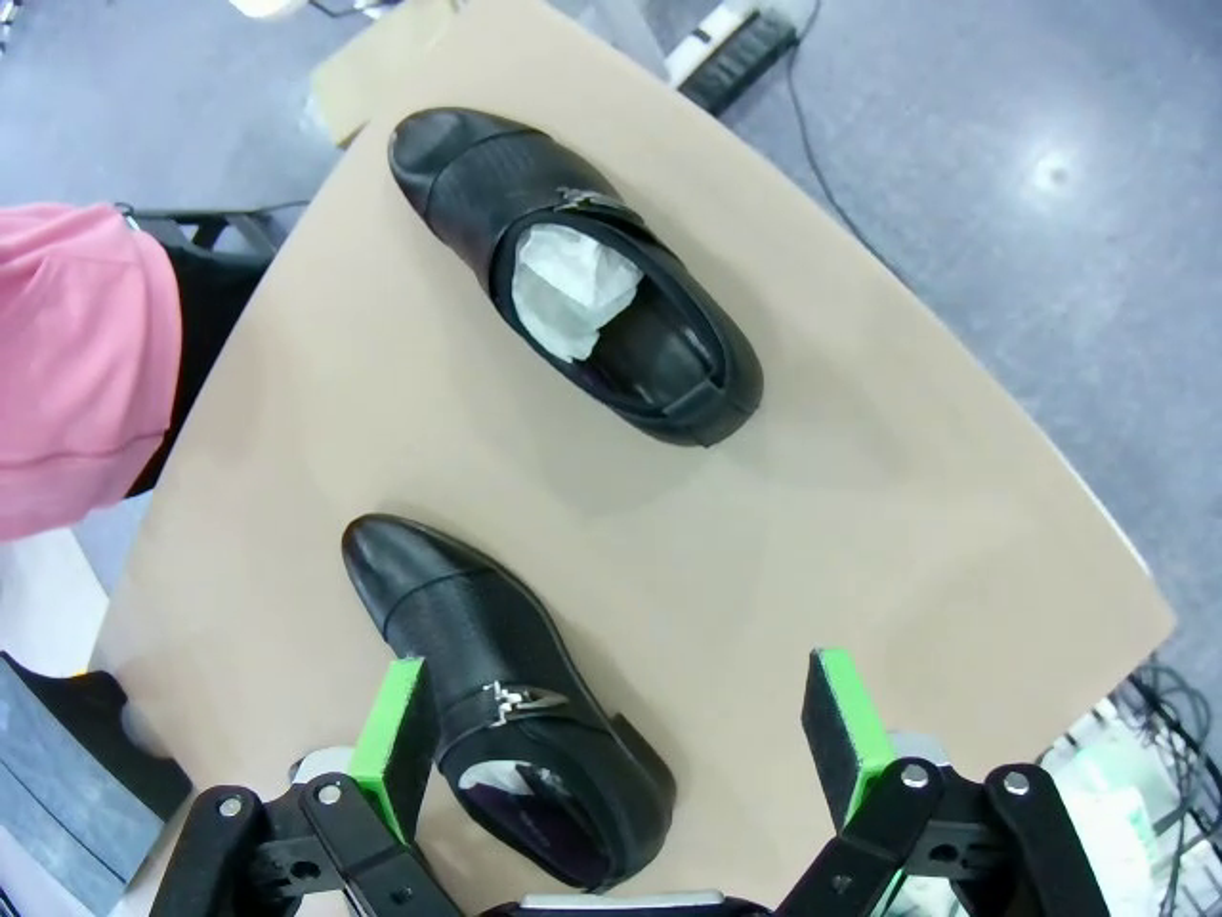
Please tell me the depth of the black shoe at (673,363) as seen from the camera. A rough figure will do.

Looks like 33 cm.

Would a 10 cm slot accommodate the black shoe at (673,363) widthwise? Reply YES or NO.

YES

